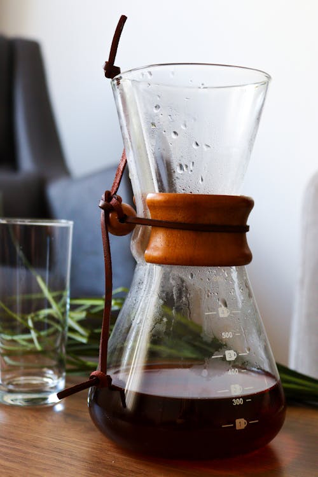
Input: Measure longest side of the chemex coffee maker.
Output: 9 inches
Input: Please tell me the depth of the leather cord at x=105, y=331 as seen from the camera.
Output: 21 inches
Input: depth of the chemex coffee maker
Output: 21 inches
